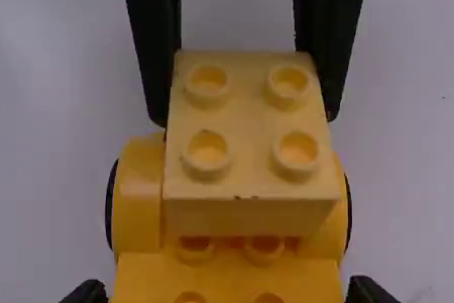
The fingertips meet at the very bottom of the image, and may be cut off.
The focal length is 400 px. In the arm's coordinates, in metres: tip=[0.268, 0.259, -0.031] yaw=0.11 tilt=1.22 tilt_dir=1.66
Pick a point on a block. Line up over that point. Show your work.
Block: at (250, 171)
Where the gripper would land: (231, 301)
Offset right in the picture ≈ 0.002 m
Offset up in the picture ≈ 0.010 m
Picture right, in the arm's axes = (cos(yaw), sin(yaw)) = (cos(0.11), sin(0.11)) = (0.994, 0.110)
Picture up, in the arm's axes = (-sin(yaw), cos(yaw)) = (-0.110, 0.994)
Move = offset right · picture right + offset up · picture up = 0.002 · (0.994, 0.110) + 0.010 · (-0.110, 0.994) = (0.001, 0.010) m
Target = tip + move = (0.268, 0.259) + (0.001, 0.010) = (0.269, 0.269) m
Distance to move = √(0.001² + 0.010²) = 0.010 m
Lined up to begin with (within 0.02 m)? 0.010 < 0.02, so yes
